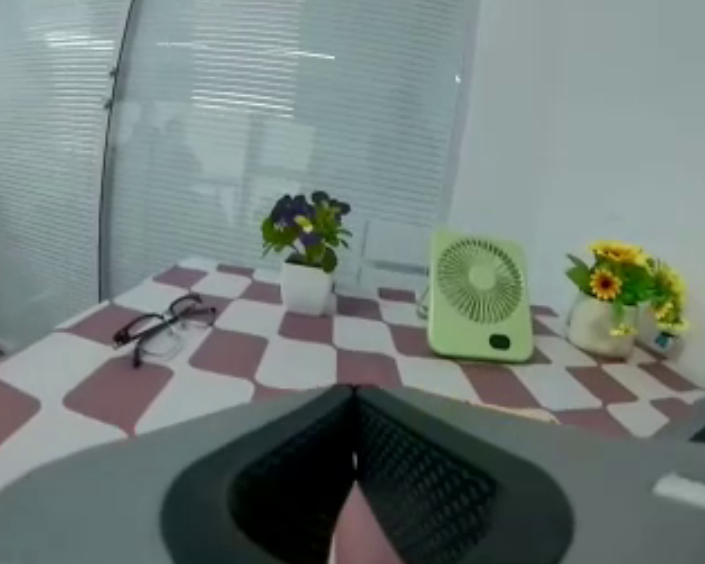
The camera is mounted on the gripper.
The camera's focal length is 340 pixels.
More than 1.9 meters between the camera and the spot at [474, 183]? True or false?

False

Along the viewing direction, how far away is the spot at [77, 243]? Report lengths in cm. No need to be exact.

Approx. 100 centimeters

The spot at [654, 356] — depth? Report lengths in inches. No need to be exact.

Approx. 17 inches

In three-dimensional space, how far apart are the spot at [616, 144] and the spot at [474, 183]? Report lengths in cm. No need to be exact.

Approx. 38 centimeters

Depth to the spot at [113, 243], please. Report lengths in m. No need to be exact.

Approx. 1.00 meters

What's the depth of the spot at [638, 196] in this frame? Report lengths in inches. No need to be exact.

Approx. 20 inches

